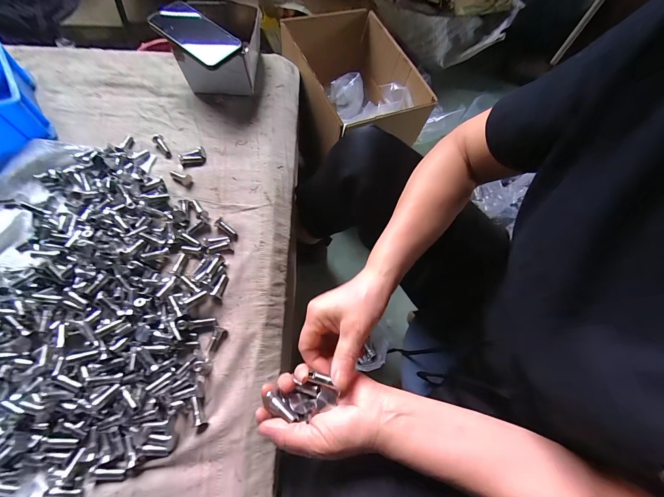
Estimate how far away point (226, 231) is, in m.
0.443
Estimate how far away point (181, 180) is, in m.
0.476
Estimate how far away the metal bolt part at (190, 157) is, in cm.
50.1
